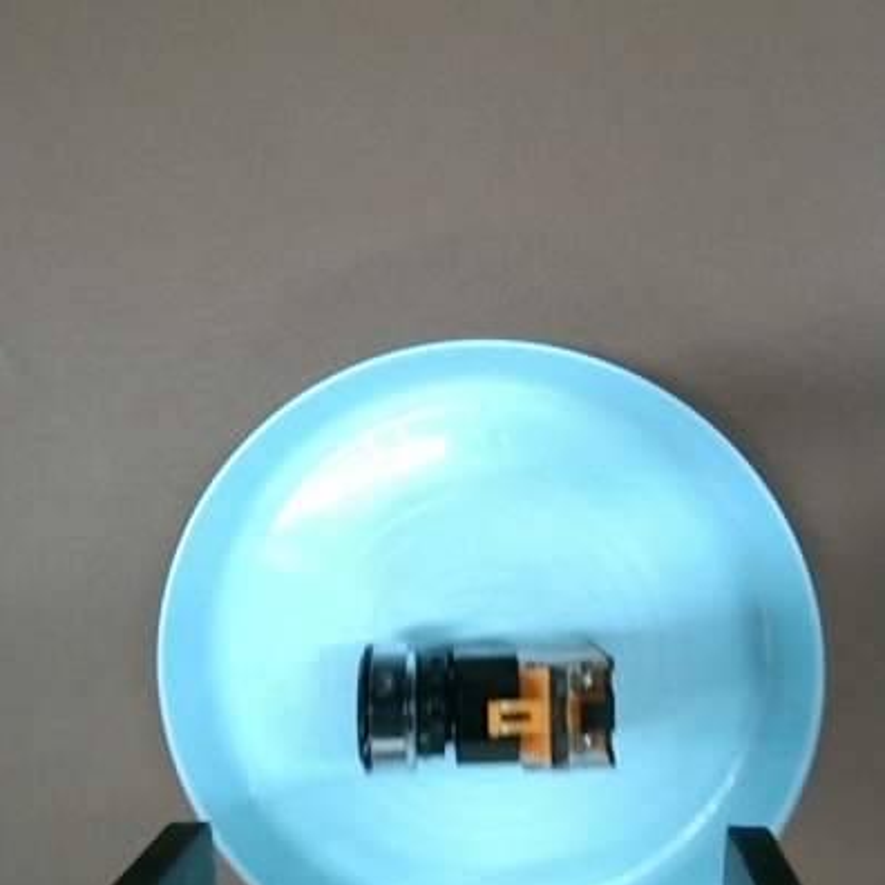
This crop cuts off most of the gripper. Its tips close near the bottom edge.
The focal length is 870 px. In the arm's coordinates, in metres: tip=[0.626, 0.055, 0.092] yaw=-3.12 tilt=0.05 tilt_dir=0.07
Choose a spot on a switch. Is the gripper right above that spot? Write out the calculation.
Switch: at (486, 707)
Going straight down, the gripper lands at: (495, 765)
Offset right in the image ≈ -0.003 m
Offset up in the image ≈ 0.016 m
Image right, in the arm's axes = (cos(yaw), sin(yaw)) = (cos(-3.12), sin(-3.12)) = (-1.000, -0.022)
Image up, in the arm's axes = (-sin(yaw), cos(yaw)) = (0.022, -1.000)
Move = offset right · image right + offset up · image up = -0.003 · (-1.000, -0.022) + 0.016 · (0.022, -1.000) = (0.003, -0.016) m
Goal = tip + move = (0.626, 0.055) + (0.003, -0.016) = (0.629, 0.039) m
Distance to move = √(0.003² + (-0.016)²) = 0.016 m
Lined up (within 0.02 m)? 0.016 < 0.02, so yes
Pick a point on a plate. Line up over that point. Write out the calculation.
Plate: at (470, 448)
Going straight down, the gripper lands at: (495, 765)
Offset right in the image ≈ -0.008 m
Offset up in the image ≈ 0.082 m
Image right, in the arm's axes = (cos(yaw), sin(yaw)) = (cos(-3.12), sin(-3.12)) = (-1.000, -0.022)
Image up, in the arm's axes = (-sin(yaw), cos(yaw)) = (0.022, -1.000)
Move = offset right · image right + offset up · image up = -0.008 · (-1.000, -0.022) + 0.082 · (0.022, -1.000) = (0.010, -0.082) m
Goal = tip + move = (0.626, 0.055) + (0.010, -0.082) = (0.636, -0.027) m
Distance to move = √(0.010² + (-0.082)²) = 0.083 m
Lined up before moving (within 0.02 m)? 0.083 ≥ 0.02, so no
